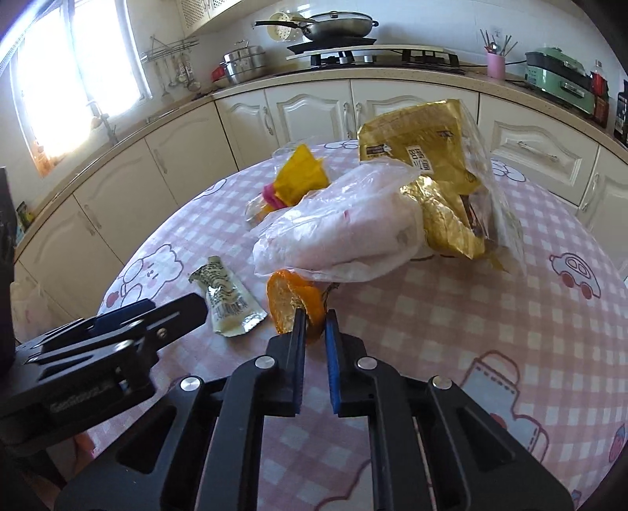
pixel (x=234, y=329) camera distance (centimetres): 14.9
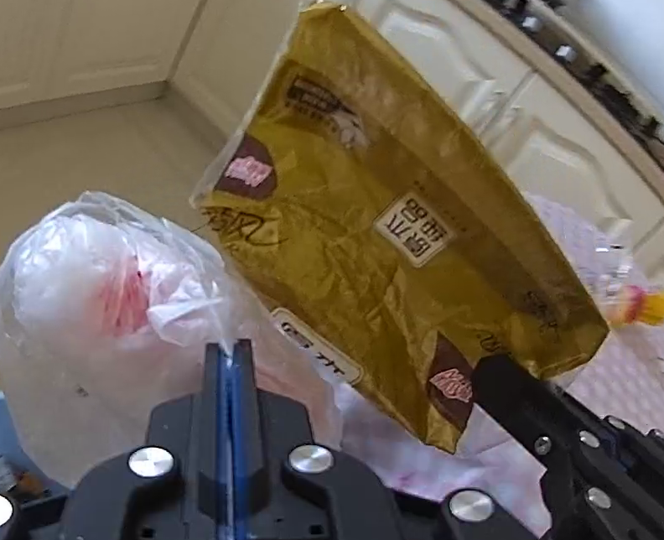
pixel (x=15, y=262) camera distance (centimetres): 11.1
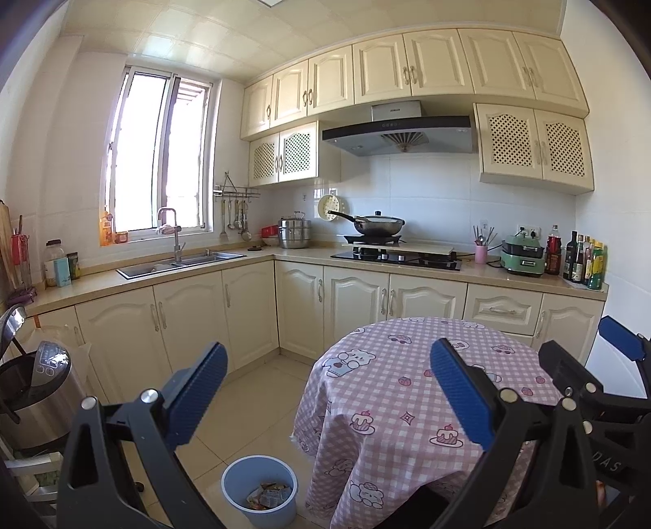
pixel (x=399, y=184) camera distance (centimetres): 169.1
